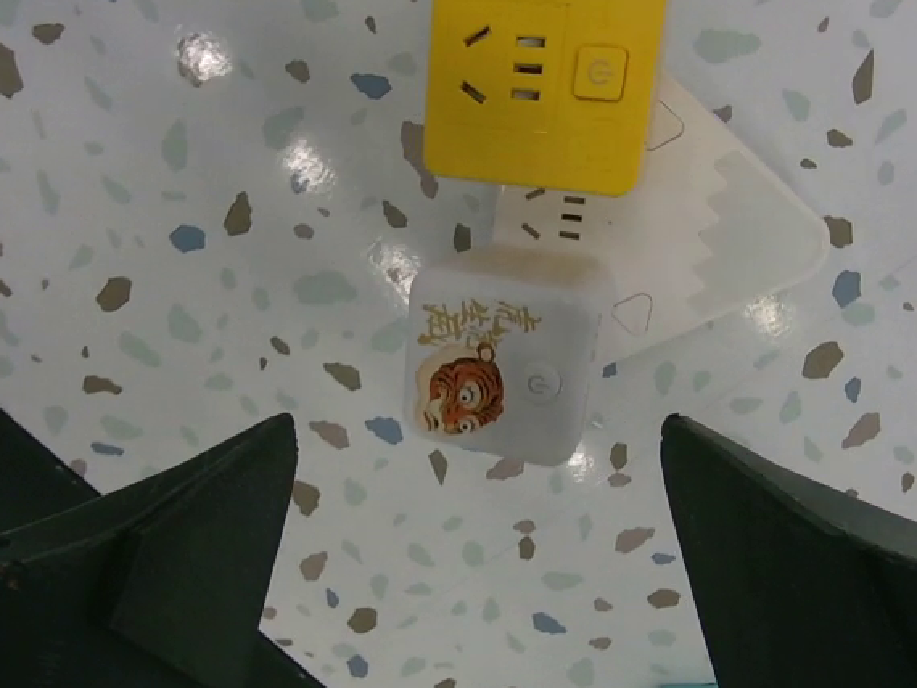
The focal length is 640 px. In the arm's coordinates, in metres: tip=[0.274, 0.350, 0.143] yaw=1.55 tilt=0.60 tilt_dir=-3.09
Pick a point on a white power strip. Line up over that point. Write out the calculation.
White power strip: pixel (711, 237)
Spot straight below the gripper: (484, 379)
Offset right in the picture ≈ 0.076 m
Offset up in the picture ≈ 0.039 m
Picture right, in the arm's axes = (cos(yaw), sin(yaw)) = (cos(1.55), sin(1.55)) = (0.021, 1.000)
Picture up, in the arm's axes = (-sin(yaw), cos(yaw)) = (-1.000, 0.021)
Move = offset right × picture right + offset up × picture up = 0.076 × (0.021, 1.000) + 0.039 × (-1.000, 0.021) = (-0.037, 0.077) m
New position = tip + move = (0.274, 0.350) + (-0.037, 0.077) = (0.237, 0.427) m
Distance to move = √((-0.037)² + 0.077²) = 0.085 m
Lined up before moving (within 0.02 m)? 0.085 ≥ 0.02, so no
